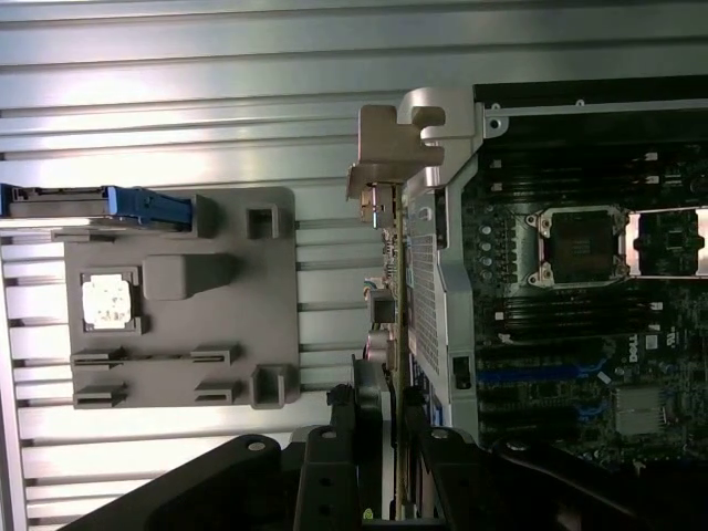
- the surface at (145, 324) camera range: 16.1 inches
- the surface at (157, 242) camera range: 16.1 inches
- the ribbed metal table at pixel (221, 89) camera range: 16.1 inches
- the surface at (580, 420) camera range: 16.2 inches
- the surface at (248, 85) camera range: 16.1 inches
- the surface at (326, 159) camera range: 16.3 inches
